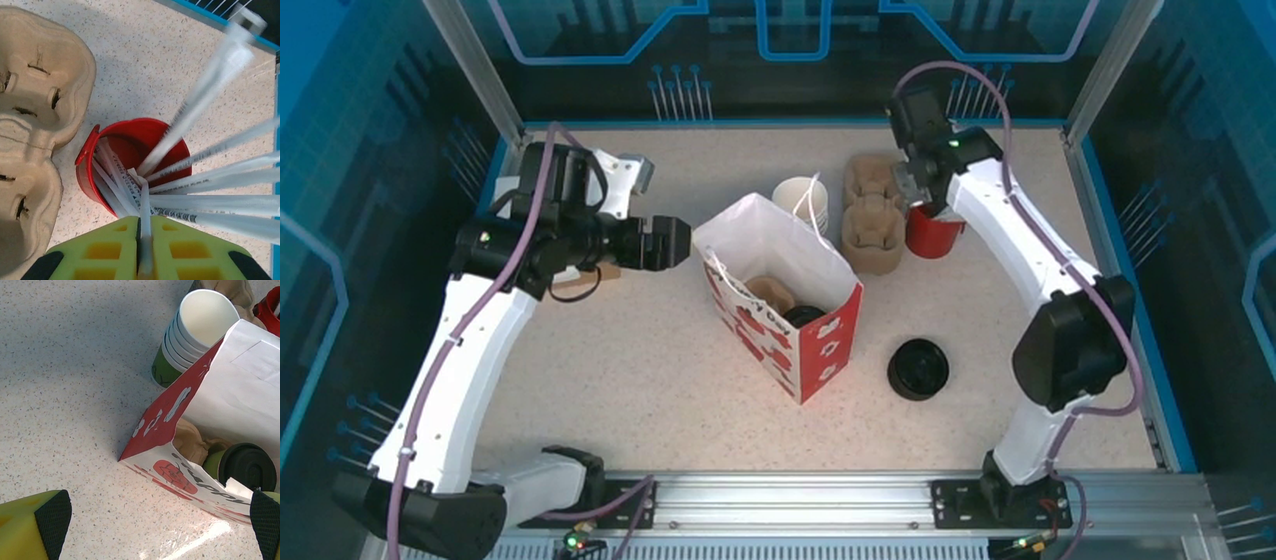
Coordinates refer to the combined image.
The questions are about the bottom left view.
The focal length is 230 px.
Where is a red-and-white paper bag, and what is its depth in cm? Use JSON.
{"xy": [275, 389], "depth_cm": 23.6}
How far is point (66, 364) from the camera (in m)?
0.390
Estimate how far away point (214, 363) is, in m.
0.224
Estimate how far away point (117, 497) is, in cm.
36.1
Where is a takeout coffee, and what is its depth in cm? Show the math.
Pixel: (245, 465)
Endpoints: (205, 460), (275, 470)
Apparent size = sqrt((275 - 205)**2 + (470 - 460)**2) = 71 px
True size ~ 9.9 cm
Depth = focal length * true size / apparent size = 230 * 9.9 / 71 = 32.1 cm
